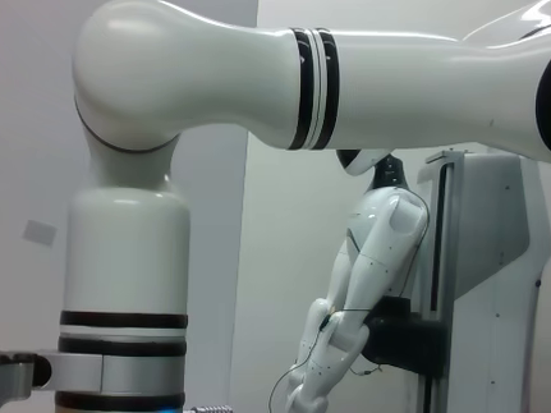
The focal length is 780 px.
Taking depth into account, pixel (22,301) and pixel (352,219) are 1.42 meters apart.
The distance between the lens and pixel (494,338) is 2.03 meters.
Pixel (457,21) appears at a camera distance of 2.64 meters.
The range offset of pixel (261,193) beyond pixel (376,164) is 0.46 meters.
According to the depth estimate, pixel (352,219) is 2.11 meters from the camera.
